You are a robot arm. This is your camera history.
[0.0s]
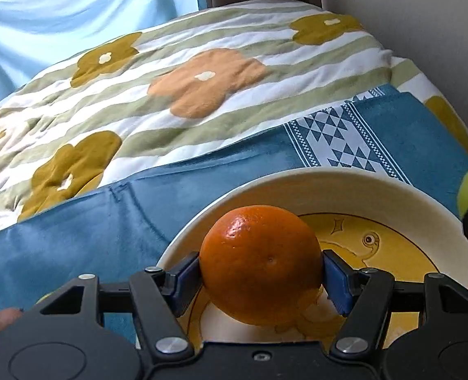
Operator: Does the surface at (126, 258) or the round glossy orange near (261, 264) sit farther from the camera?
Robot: the surface at (126, 258)
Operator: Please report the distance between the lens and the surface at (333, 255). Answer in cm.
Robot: 13.0 cm
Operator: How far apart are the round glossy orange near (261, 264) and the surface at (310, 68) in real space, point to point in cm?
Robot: 65.3 cm
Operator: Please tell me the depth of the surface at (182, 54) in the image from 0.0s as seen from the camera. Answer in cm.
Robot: 82.5 cm
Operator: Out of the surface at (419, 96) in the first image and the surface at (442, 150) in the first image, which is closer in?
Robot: the surface at (442, 150) in the first image
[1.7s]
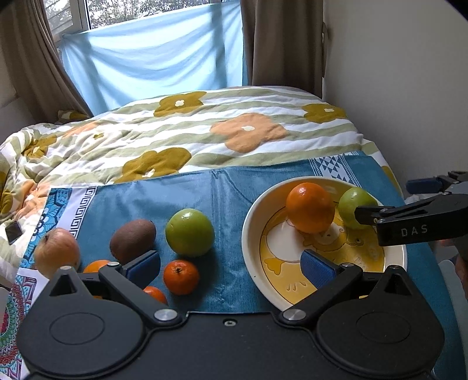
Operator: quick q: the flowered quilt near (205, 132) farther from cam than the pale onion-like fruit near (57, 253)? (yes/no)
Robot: yes
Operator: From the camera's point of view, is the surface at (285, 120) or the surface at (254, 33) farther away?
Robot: the surface at (254, 33)
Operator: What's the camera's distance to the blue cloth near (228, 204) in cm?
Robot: 31.2 cm
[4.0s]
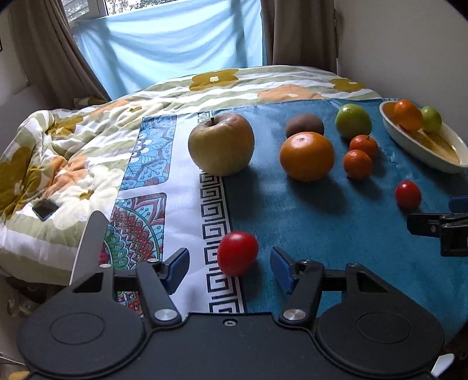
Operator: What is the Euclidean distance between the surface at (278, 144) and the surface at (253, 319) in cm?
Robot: 25.7 cm
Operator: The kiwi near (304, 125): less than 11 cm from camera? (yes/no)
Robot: no
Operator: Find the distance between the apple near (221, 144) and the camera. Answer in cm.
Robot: 21.2 cm
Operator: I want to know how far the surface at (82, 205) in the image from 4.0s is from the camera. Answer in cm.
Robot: 52.8 cm
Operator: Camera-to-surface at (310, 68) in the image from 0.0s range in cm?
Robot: 66.7 cm
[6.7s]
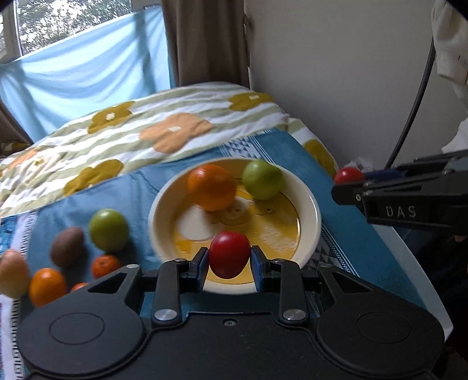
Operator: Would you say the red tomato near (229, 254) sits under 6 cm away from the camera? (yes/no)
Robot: no
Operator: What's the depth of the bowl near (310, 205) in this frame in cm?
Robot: 26.0 cm
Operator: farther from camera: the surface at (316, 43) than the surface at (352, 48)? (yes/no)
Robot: yes
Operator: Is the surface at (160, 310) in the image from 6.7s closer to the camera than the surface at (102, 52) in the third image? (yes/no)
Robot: yes
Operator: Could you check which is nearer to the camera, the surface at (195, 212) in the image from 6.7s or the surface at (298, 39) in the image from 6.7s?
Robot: the surface at (195, 212) in the image from 6.7s
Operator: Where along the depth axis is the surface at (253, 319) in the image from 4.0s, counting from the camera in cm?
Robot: 6.2 cm
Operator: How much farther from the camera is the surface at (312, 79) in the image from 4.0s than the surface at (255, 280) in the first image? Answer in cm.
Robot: 86.1 cm
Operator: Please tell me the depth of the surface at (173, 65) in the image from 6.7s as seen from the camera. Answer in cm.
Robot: 122.6 cm
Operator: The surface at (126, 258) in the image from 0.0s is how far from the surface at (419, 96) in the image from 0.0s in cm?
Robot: 57.8 cm
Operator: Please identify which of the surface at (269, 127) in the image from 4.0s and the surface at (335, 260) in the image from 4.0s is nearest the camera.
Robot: the surface at (335, 260) in the image from 4.0s
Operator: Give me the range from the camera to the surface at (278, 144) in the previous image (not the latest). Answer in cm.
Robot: 28.4 cm
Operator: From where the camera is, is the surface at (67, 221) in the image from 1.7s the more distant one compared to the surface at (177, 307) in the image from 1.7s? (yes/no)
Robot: yes
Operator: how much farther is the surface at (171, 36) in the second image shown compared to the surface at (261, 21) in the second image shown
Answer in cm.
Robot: 14.9 cm
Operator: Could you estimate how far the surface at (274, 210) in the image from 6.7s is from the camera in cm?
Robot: 28.8 cm
